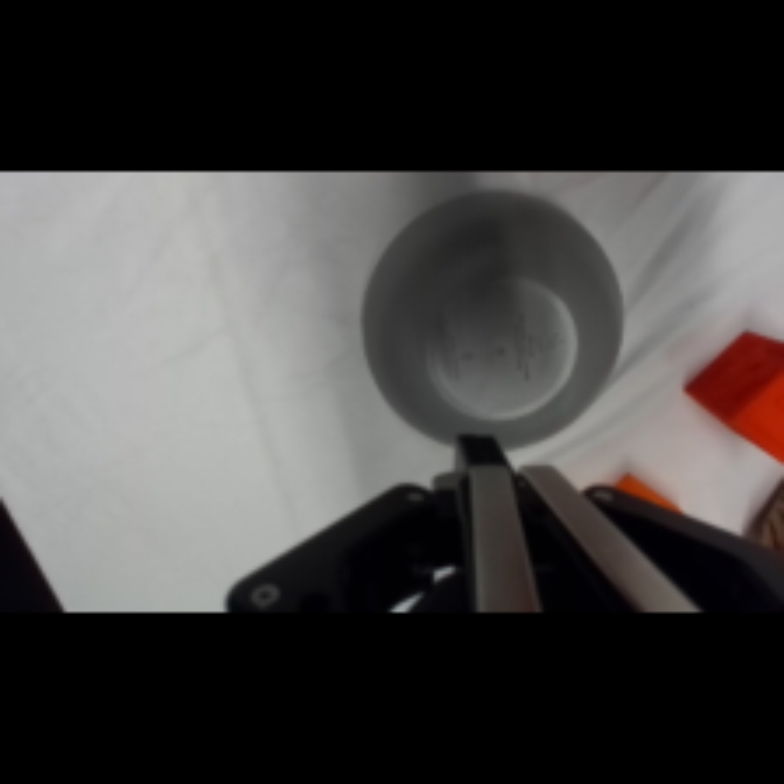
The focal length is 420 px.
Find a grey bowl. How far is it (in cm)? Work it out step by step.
Pixel: (495, 313)
Endpoints: (365, 320), (621, 320)
Apparent span = 621 - 365 = 256 px
Physical span ≈ 15.7 cm
Distance from the camera = focal length × physical span / apparent span = 420 × 15.7 / 256 = 25.8 cm
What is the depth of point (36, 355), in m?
0.326
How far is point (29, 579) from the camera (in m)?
0.402
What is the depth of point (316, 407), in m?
0.328
